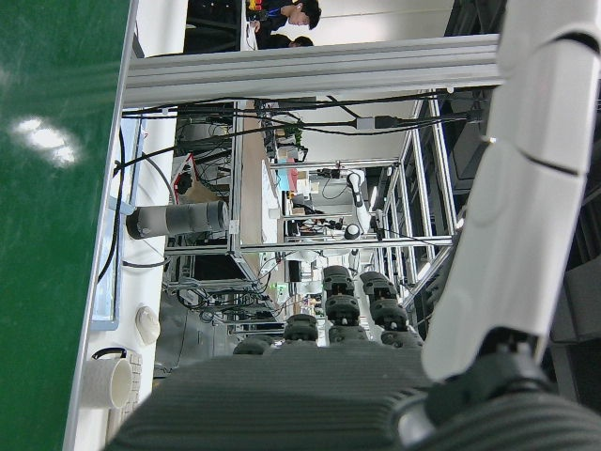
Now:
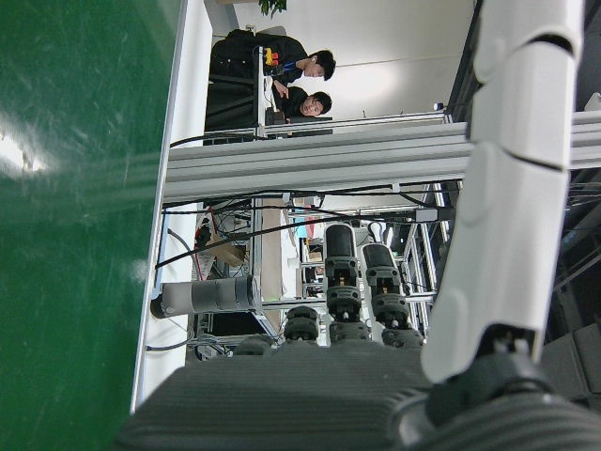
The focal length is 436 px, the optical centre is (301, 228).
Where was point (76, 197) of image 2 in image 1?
[47, 48]
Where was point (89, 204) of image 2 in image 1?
[58, 58]
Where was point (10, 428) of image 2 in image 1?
[1, 193]
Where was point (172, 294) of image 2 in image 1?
[147, 217]
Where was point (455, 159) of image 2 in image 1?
[391, 72]
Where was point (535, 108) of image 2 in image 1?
moved
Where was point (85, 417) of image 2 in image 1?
[58, 219]
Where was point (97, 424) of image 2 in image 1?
[67, 229]
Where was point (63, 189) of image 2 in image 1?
[36, 37]
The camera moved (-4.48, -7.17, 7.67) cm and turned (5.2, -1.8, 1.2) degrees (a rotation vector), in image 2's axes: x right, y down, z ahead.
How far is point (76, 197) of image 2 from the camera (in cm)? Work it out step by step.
In image 1: (47, 48)
Lens distortion: small
Without the rotation = (47, 48) rotated by (-5.2, 1.8, -1.2) degrees = (69, 100)
Shift in y = 100 - 197 = -97 px
Pixels from centre = 100 - 228 = -128 px
Depth = (focal length · move down - pixels from centre · move ahead) / shift = (436 · (-7.17) - (-128) · 7.67) / (-97) = (-3126.12 - (-981.76)) / (-97) = -2144.36 / (-97) = 22.1 cm
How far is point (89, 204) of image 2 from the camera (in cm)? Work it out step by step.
In image 1: (58, 58)
Lens distortion: small
Without the rotation = (58, 58) rotated by (-5.2, 1.8, -1.2) degrees = (80, 109)
Shift in y = 109 - 204 = -95 px
Pixels from centre = 109 - 228 = -119 px
Depth = (focal length · move down - pixels from centre · move ahead) / shift = (436 · (-7.17) - (-119) · 7.67) / (-95) = (-3126.12 - (-912.73)) / (-95) = -2213.39 / (-95) = 23.3 cm
